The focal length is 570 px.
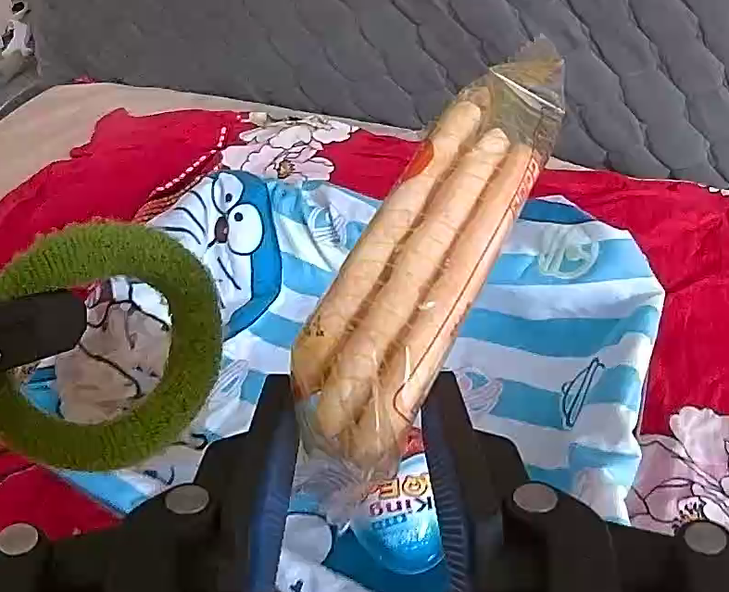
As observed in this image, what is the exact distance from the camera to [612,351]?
27.0cm

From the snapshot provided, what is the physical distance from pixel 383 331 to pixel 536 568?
0.149ft

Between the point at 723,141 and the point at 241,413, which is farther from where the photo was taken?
the point at 723,141

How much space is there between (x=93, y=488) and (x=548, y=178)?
39.2 centimetres

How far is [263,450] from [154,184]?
0.418m

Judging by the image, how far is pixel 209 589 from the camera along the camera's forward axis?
0.222 feet

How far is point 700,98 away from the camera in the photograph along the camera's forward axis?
0.428 m

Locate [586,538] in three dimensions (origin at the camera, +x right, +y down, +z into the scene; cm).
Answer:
(3.1, 3.5, 7.1)

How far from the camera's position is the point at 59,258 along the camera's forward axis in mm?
150

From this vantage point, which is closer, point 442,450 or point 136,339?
point 442,450

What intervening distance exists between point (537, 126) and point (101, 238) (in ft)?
0.404

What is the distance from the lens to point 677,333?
0.313m

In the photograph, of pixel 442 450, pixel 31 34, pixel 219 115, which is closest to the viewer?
pixel 442 450

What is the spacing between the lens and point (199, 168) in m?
0.469

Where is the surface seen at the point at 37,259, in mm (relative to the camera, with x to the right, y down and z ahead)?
(-96, -9, 147)

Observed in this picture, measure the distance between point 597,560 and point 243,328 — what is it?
0.985ft

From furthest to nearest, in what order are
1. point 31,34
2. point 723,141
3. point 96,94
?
point 31,34 > point 96,94 > point 723,141

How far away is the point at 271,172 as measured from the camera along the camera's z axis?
0.479 meters

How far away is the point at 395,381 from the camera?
0.093 m

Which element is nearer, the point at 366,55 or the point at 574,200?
the point at 574,200

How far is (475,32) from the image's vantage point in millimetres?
476

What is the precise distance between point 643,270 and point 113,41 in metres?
0.662

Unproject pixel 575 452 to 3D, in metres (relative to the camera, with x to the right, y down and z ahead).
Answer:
(0.092, 0.070, 0.231)
